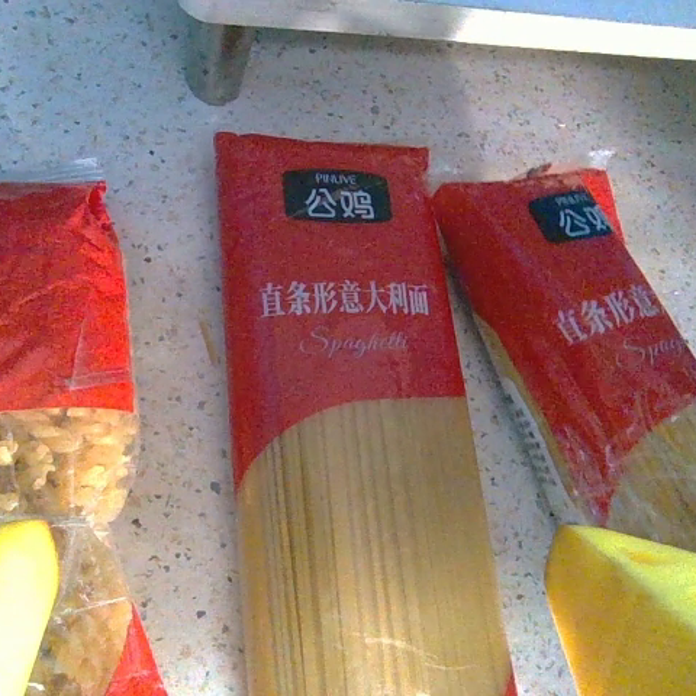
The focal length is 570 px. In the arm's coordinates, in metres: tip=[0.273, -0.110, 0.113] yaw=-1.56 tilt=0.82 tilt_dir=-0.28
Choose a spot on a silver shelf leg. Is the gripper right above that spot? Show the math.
Silver shelf leg: at (219, 47)
Going straight down, the gripper lands at: (212, 539)
Gap right in the picture ≈ -0.010 m
Gap up in the picture ≈ 0.171 m
Picture right, in the arm's axes = (cos(yaw), sin(yaw)) = (cos(-1.56), sin(-1.56)) = (0.011, -1.000)
Picture up, in the arm's axes = (-sin(yaw), cos(yaw)) = (1.000, 0.011)
Move = gap right × picture right + gap up × picture up = -0.010 × (0.011, -1.000) + 0.171 × (1.000, 0.011) = (0.171, 0.012) m
Goal = tip + move = (0.273, -0.110) + (0.171, 0.012) = (0.444, -0.098) m
Length of the move = √(0.171² + 0.012²) = 0.171 m
Lined up (within 0.02 m)? 0.171 ≥ 0.02, so no
